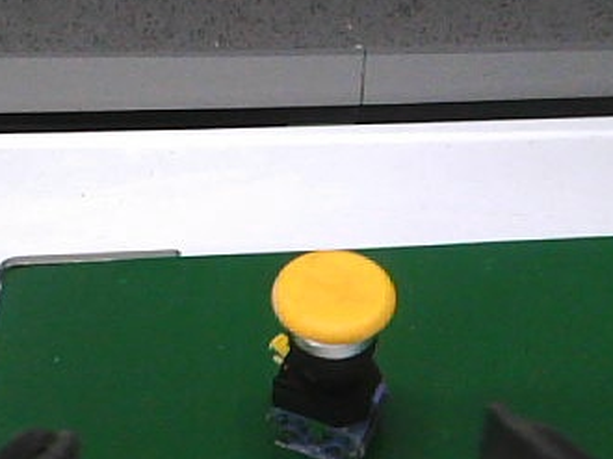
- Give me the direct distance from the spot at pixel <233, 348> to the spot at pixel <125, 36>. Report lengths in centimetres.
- It's about 25 centimetres.
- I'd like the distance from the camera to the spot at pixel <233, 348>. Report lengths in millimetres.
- That's 359 millimetres.
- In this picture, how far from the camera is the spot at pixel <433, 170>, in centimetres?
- 55 centimetres or so.
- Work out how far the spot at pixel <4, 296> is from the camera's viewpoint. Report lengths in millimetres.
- 378 millimetres, roughly.
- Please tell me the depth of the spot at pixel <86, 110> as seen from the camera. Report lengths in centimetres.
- Close to 58 centimetres.
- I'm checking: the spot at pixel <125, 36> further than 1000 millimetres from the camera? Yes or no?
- no
